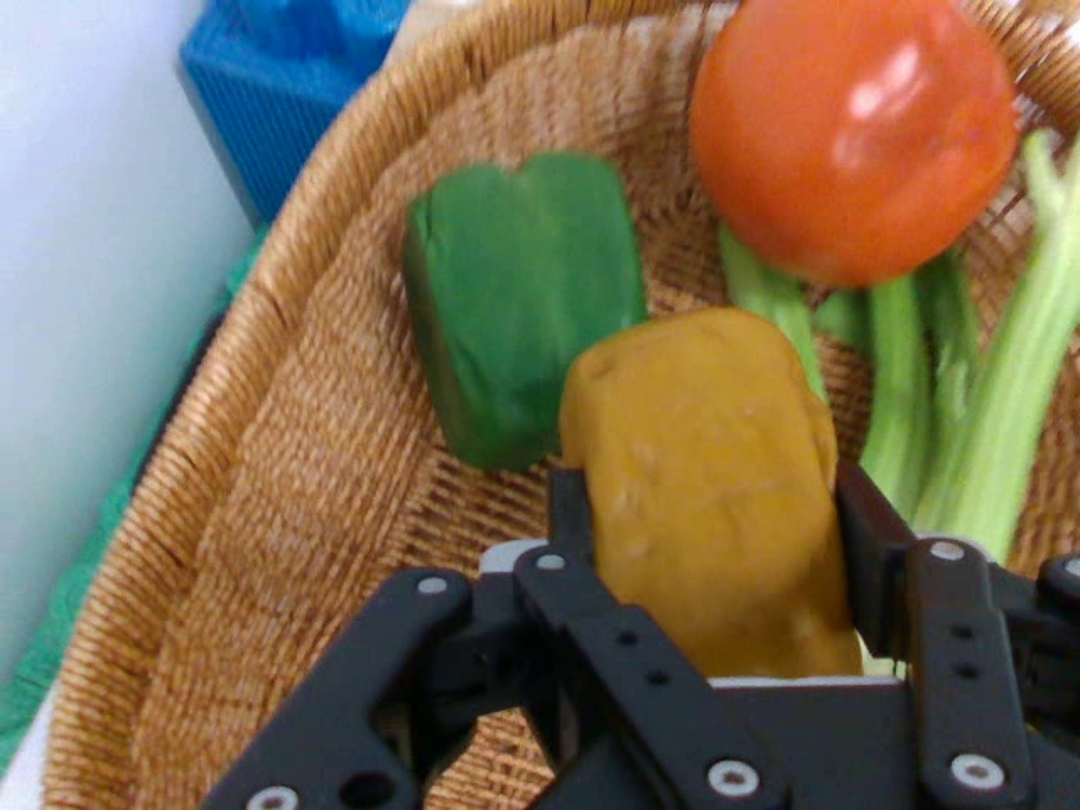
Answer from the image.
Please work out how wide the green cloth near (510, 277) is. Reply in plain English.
It measures about 2.6 inches.
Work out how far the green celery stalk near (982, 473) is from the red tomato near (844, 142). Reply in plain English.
Roughly 3.7 inches.
